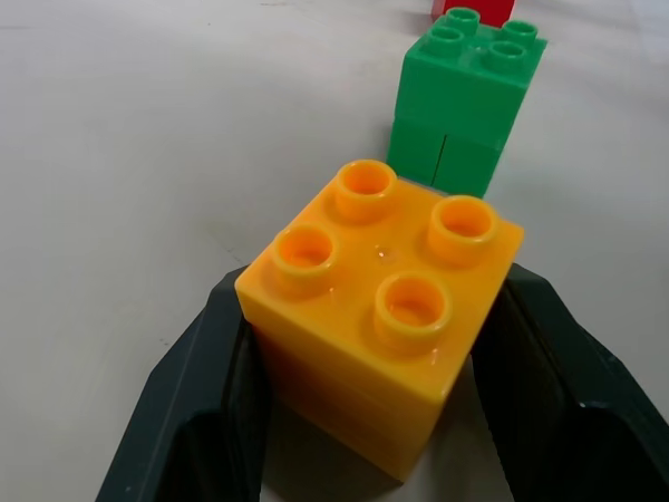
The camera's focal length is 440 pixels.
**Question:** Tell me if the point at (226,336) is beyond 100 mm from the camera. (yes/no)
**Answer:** No.

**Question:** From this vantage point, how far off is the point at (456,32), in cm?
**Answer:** 12 cm.

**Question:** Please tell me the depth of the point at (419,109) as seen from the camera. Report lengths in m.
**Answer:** 0.12 m.

